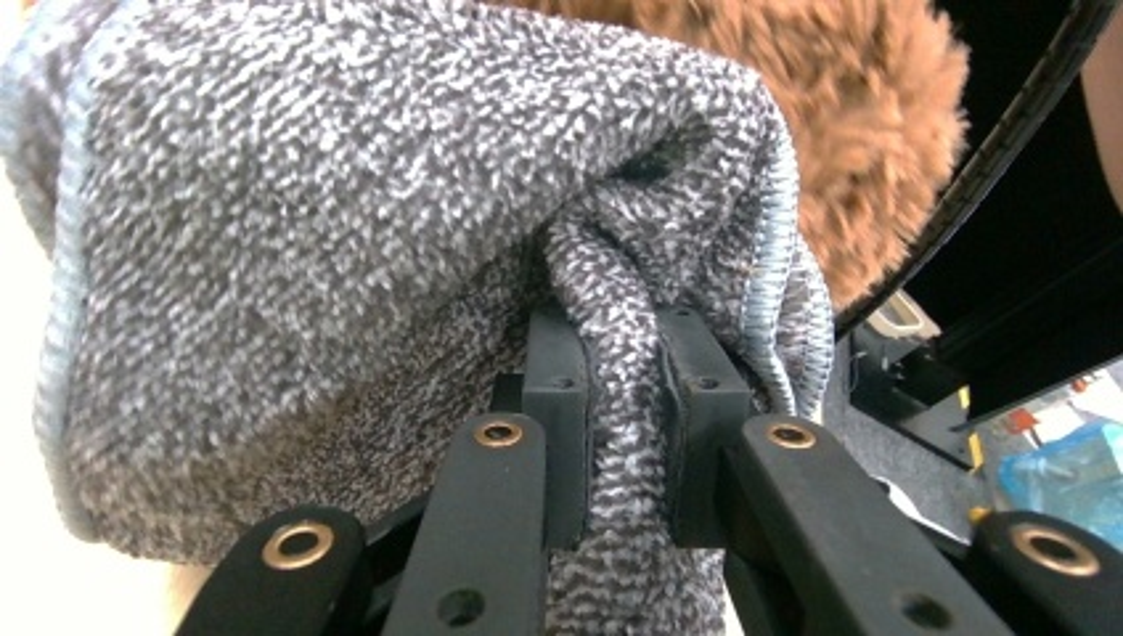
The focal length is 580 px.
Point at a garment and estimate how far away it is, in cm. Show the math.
Position in the image: (398, 239)
Endpoints: (48, 318), (830, 318)
Size in pixels = 830 - 48 = 782 px
Actual size ≈ 13.0 cm
Depth = focal length · actual size / size in pixels = 580 · 13.0 / 782 = 9.6 cm
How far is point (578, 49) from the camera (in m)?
0.090
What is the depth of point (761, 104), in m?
0.090
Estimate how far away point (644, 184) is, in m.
0.092
